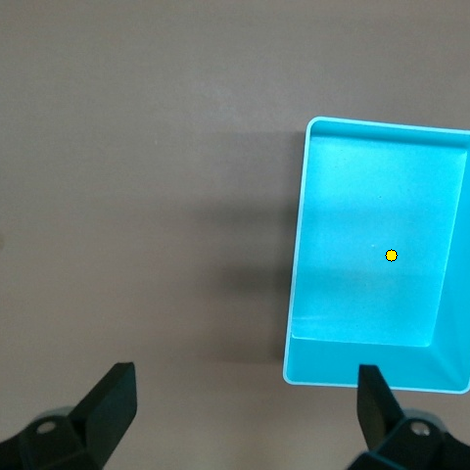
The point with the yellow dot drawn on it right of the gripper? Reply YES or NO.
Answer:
YES.
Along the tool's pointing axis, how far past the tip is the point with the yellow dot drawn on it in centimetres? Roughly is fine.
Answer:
38 centimetres from the fingertips.
